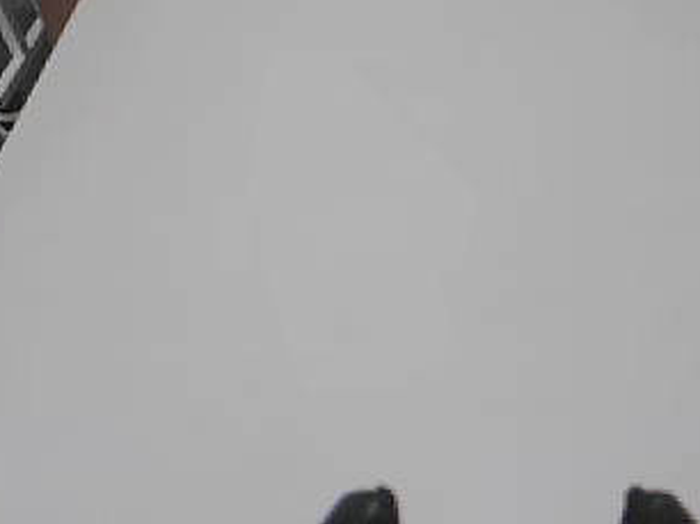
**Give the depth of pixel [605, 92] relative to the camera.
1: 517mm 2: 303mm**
1: 517mm

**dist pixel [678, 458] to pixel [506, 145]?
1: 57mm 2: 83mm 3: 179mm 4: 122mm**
3: 179mm

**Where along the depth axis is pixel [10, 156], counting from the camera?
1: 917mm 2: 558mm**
2: 558mm

